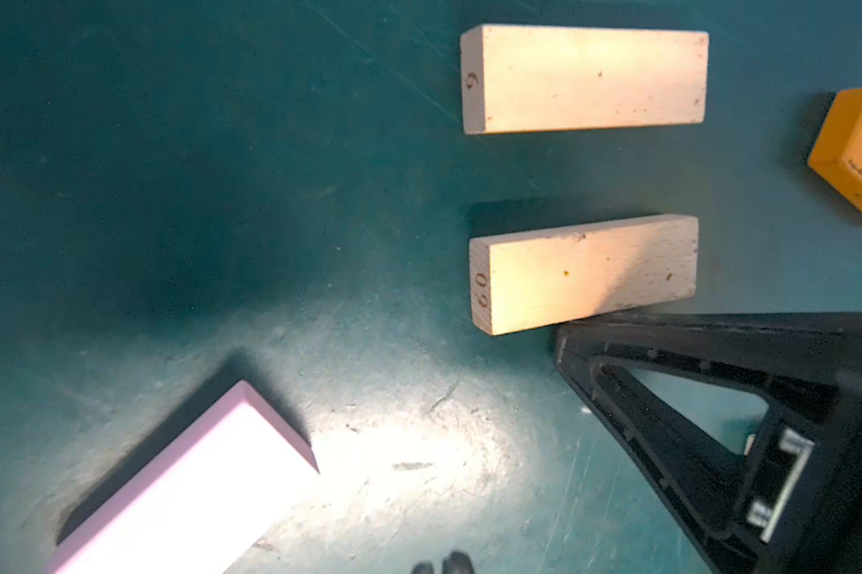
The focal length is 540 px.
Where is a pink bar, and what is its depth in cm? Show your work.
Location: (233, 475)
Edges: (133, 477), (223, 572)
Apparent size = √((223 − 133)² + (572 − 477)²) = 131 px
Physical size ≈ 3.1 cm
Distance from the camera = focal length × physical size ÷ apparent size = 540 × 3.1 ÷ 131 = 12.8 cm
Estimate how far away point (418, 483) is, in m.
0.169
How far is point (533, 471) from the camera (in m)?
0.185
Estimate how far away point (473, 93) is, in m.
0.144
